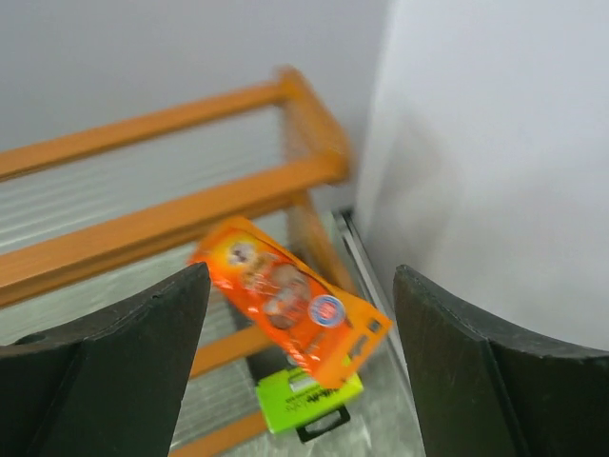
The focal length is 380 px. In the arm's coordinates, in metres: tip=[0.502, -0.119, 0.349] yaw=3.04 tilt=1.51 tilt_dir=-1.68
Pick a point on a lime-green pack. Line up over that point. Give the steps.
Lime-green pack: pixel (309, 395)
Going straight down, the gripper lands at: (307, 404)
Error right in the picture ≈ 0.002 m
Error up in the picture ≈ 0.008 m
Picture right, in the arm's axes = (cos(yaw), sin(yaw)) = (cos(3.04), sin(3.04)) = (-0.995, 0.101)
Picture up, in the arm's axes = (-sin(yaw), cos(yaw)) = (-0.101, -0.995)
Move = error right · picture right + error up · picture up = 0.002 · (-0.995, 0.101) + 0.008 · (-0.101, -0.995) = (-0.003, -0.008) m
Goal = tip + move = (0.502, -0.119) + (-0.003, -0.008) = (0.499, -0.127) m
Distance to move = √((-0.003)² + (-0.008)²) = 0.009 m
Lined up to begin with (within 0.02 m)? 0.009 < 0.02, so yes
